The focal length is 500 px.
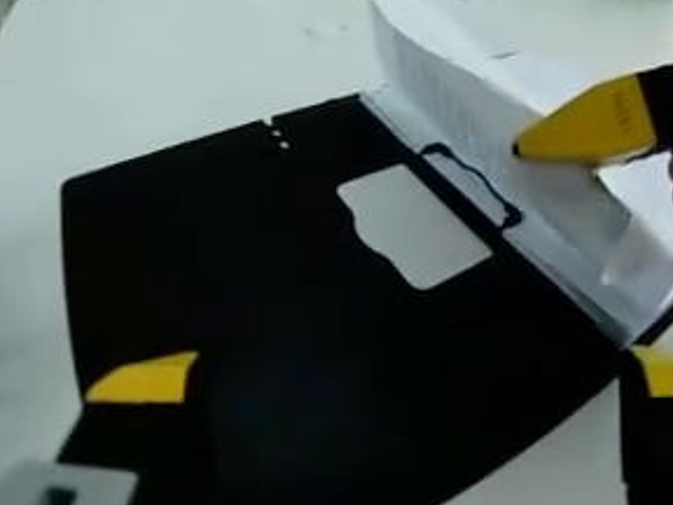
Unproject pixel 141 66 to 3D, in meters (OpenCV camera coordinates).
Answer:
(-0.224, -0.192, 0.491)

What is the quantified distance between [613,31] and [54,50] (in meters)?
0.76

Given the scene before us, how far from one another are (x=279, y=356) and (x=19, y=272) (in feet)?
0.64

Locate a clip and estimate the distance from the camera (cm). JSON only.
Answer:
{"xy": [468, 188], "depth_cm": 32.7}

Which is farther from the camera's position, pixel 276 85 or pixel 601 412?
pixel 276 85

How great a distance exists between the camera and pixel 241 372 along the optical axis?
25.0cm

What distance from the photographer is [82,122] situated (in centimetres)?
41.7

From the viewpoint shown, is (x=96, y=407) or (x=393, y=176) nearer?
(x=96, y=407)

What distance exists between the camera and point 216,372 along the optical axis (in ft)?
0.82

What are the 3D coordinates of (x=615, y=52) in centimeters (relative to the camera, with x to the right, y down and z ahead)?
(33.6, -23.0, 48.8)

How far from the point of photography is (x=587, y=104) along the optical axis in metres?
0.14

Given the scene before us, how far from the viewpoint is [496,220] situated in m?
0.30

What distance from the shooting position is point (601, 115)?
14.1 cm

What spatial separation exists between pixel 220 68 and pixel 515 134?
387 millimetres

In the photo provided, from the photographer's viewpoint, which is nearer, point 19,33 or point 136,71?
point 136,71

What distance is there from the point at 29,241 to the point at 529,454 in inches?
13.46

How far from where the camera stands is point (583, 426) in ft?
0.70

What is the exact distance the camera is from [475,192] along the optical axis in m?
0.32
